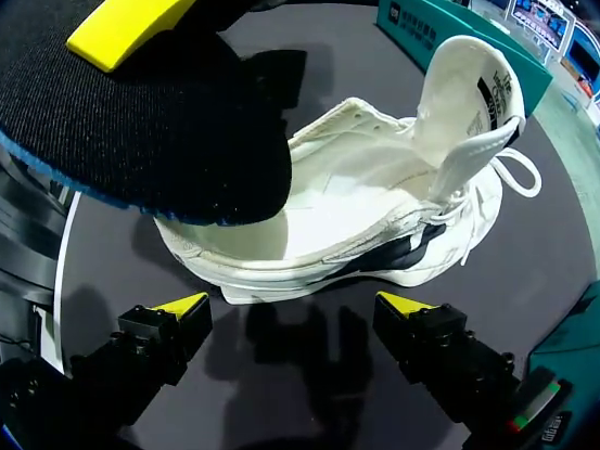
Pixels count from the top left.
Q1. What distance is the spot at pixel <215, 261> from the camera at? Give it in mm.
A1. 104

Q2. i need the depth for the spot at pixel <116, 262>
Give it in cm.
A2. 20.1

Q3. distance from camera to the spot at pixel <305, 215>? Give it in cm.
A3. 16.5

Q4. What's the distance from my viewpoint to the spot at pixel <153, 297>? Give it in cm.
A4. 18.6

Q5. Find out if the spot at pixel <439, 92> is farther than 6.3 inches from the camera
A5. no

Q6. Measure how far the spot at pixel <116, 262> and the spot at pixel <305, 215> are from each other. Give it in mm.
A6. 224

